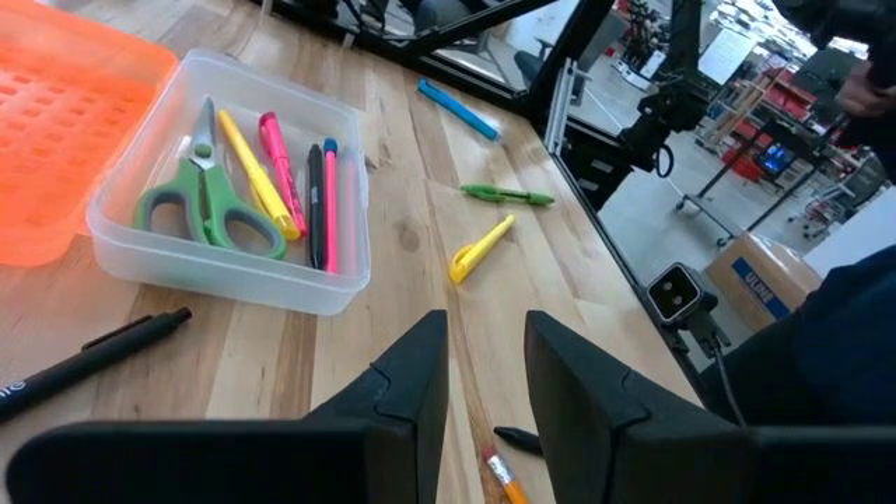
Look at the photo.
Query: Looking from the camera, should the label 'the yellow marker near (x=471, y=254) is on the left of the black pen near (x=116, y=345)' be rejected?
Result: Yes.
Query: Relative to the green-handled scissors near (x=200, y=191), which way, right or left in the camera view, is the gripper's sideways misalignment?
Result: Right.
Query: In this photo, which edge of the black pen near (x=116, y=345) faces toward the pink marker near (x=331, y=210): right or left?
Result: Right.
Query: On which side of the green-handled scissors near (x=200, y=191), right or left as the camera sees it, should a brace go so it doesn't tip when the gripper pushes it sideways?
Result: Left.
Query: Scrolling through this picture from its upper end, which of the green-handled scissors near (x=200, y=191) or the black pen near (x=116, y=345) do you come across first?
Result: The green-handled scissors.
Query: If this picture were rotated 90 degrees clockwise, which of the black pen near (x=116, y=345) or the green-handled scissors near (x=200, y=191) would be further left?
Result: The black pen.
